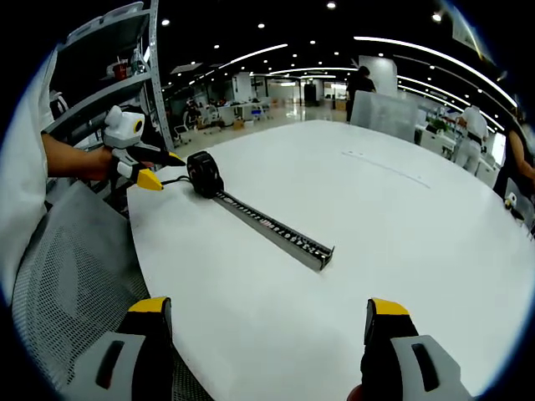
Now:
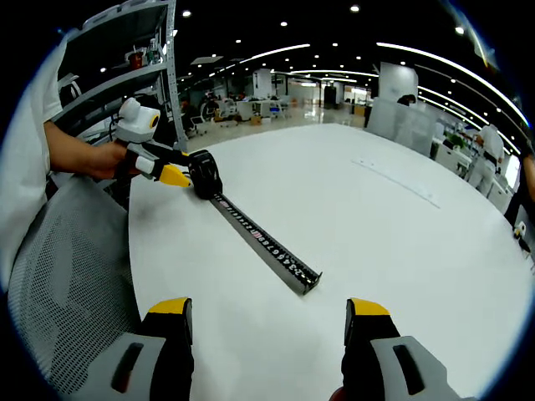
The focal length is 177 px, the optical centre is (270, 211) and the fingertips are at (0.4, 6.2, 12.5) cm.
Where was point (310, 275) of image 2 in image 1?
[324, 251]
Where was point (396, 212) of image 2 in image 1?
[390, 193]
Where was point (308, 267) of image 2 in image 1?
[320, 245]
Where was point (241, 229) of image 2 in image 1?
[249, 220]
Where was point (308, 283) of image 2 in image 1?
[323, 258]
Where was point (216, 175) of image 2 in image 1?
[217, 174]
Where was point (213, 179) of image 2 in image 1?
[214, 178]
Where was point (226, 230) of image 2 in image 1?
[234, 224]
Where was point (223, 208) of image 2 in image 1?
[228, 204]
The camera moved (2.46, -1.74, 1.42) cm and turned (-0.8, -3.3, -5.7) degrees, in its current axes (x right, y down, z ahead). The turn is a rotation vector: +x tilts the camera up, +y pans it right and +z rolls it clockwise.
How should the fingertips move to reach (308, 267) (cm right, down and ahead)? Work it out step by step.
Match in image 1: (320, 245)
Lens distortion: small
Corrected for the turn = (320, 245) rotated by (0.8, 3.3, 5.7) degrees = (327, 248)
Parallax in x = 327 - 308 = 19 px
Pixels from centre = 327 - 270 = 57 px
Depth = (focal length * move right - pixels from centre * move ahead) / parallax = (177 * 2.46 - 57 * 1.42) / 19 = (435.42 - 80.94) / 19 = 354.48 / 19 = 18.7 cm
Right of the camera ~ 4.2 cm
Down from the camera ~ 6.2 cm
Offset = (right, down, depth) - fingertips = (4.2, 6.2, 18.7) - (0.4, 6.2, 12.5) = (3.8, 0.0, 6.2) cm
Is that point where the fingertips would close? no
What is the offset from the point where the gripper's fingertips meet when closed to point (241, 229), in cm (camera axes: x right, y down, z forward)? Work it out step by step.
Match in image 1: (249, 220)
Lens distortion: small
Corrected for the turn = (249, 220) rotated by (0.8, 3.3, 5.7) degrees = (259, 216)
Parallax in x = 259 - 241 = 18 px
Pixels from centre = 259 - 270 = -11 px
Depth = (focal length * move right - pixels from centre * move ahead) / parallax = (177 * 2.46 - (-11) * 1.42) / 18 = (435.42 - (-15.62)) / 18 = 451.04 / 18 = 25.1 cm
Right of the camera = (x - centre x) * depth / focal length = (241 - 270) * 25.1 / 177 = -4.1 cm
Down from the camera = (y - centre y) * depth / focal length = (229 - 211) * 25.1 / 177 = 2.6 cm
Offset = (right, down, depth) - fingertips = (-4.1, 2.6, 25.1) - (0.4, 6.2, 12.5) = (-4.5, -3.6, 12.6) cm
Is that point where the fingertips would close? no
